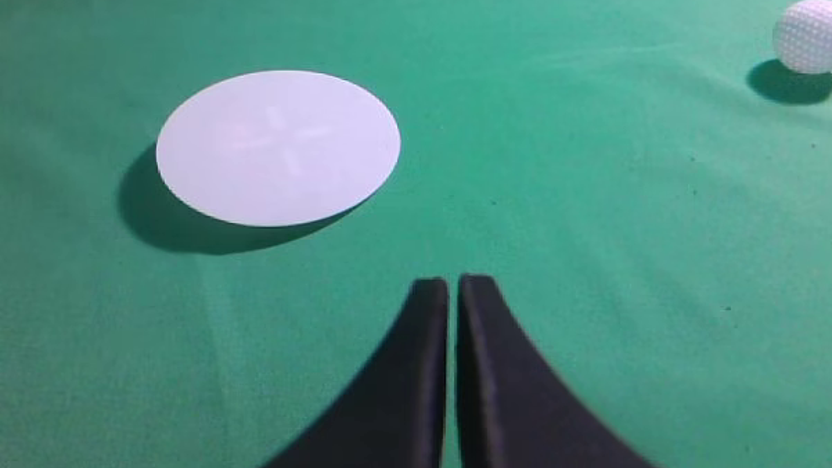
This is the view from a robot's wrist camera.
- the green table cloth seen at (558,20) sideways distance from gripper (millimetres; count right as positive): +70
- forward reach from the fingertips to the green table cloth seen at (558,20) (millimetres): 338
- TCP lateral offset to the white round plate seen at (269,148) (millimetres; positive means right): -92
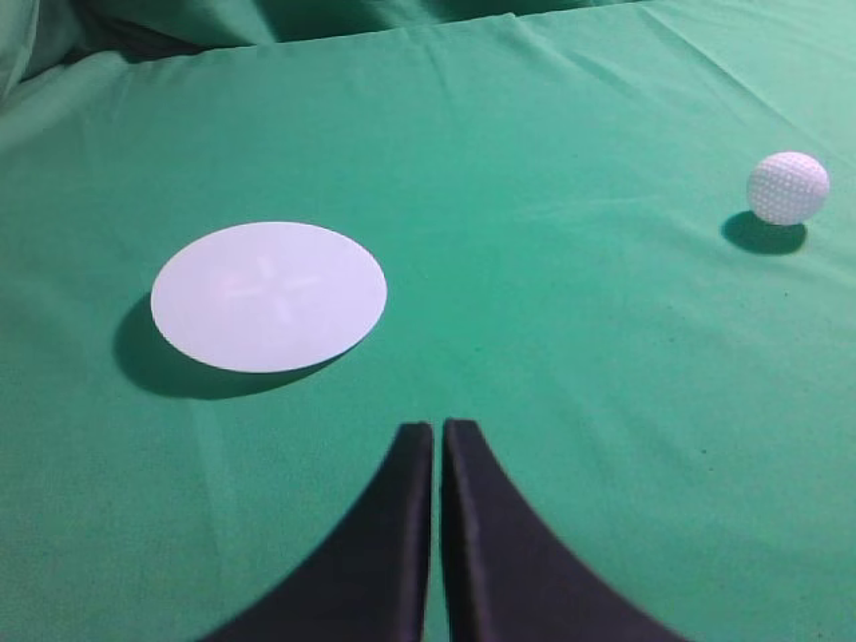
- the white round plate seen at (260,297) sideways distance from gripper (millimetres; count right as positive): -92
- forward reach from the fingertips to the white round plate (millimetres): 220
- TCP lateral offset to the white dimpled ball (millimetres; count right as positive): +188
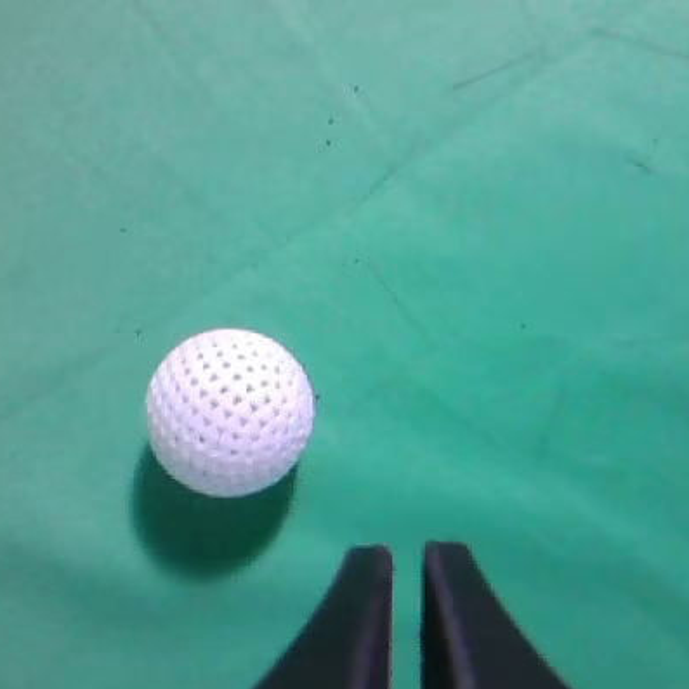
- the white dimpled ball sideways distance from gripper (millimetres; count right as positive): -40
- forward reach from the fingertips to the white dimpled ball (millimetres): 77
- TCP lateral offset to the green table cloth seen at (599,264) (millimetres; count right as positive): +54
